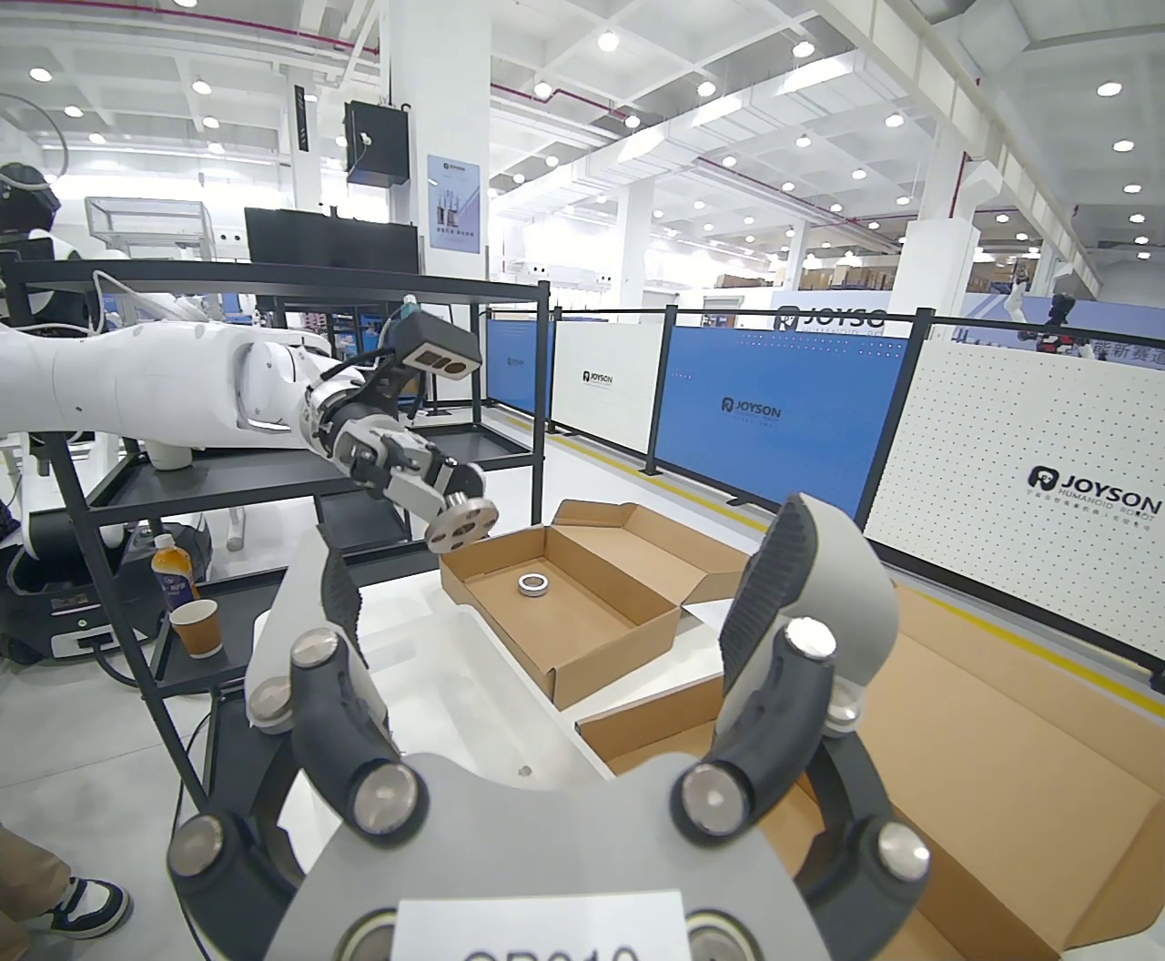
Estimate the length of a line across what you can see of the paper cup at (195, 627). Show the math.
True size: about 10.1 cm
Opposite edges: (192, 601), (199, 658)
Apparent size = sqrt((199 - 192)^2 + (658 - 601)^2) = 57 px
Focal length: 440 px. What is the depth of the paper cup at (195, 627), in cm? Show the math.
Depth = focal length * true size / apparent size = 440 * 10.1 / 57 = 78.0 cm
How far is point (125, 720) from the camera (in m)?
1.248
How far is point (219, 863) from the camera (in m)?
0.054
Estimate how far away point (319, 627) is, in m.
0.082
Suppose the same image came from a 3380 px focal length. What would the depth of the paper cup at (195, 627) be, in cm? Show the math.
Depth = focal length * true size / apparent size = 3380 * 10.1 / 57 = 598.9 cm
